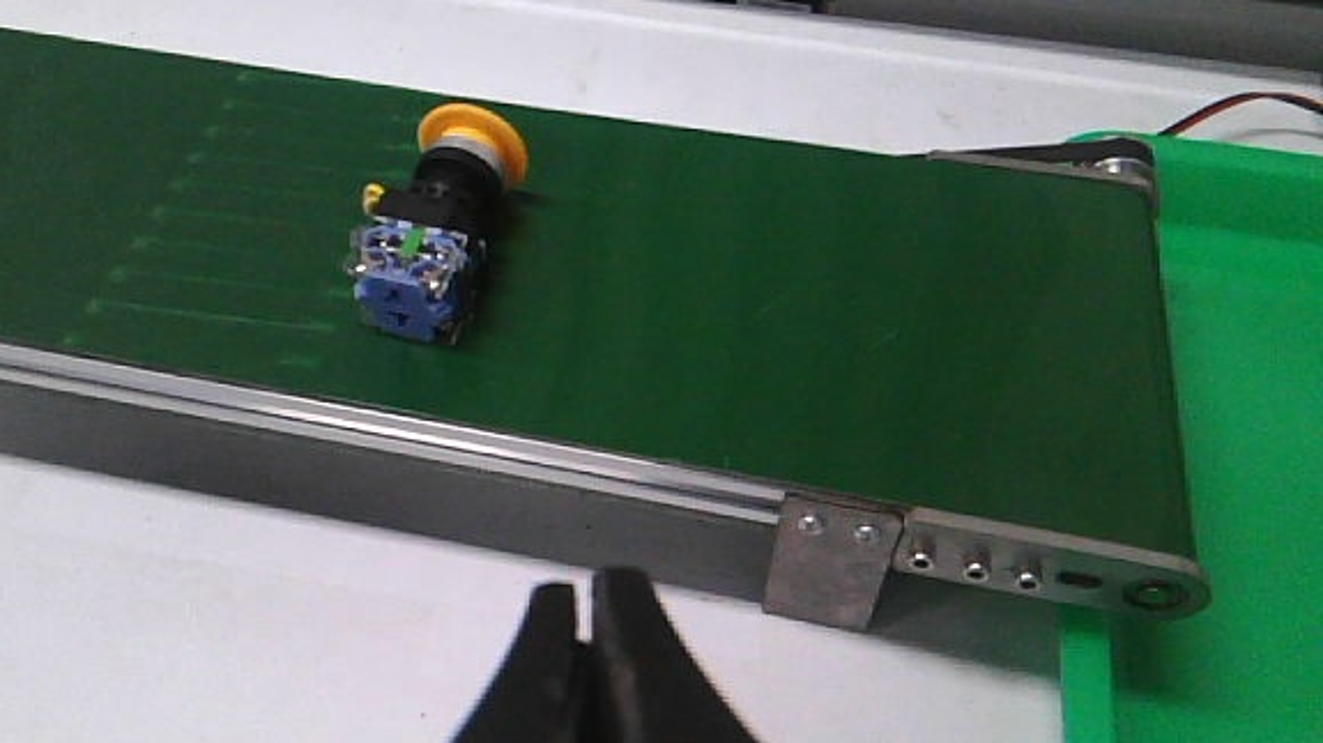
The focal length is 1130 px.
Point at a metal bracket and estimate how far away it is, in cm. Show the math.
Pixel: (834, 544)
Opposite edges: (775, 550), (888, 573)
Apparent span = √((888 − 775)² + (573 − 550)²) = 115 px
Physical span ≈ 3.3 cm
Distance = focal length × physical span ÷ apparent span = 1130 × 3.3 ÷ 115 = 32.4 cm
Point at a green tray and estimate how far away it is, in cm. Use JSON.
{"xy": [1197, 714], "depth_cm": 34.3}
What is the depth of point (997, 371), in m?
0.342
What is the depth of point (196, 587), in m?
0.373
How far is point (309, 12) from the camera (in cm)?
57.4
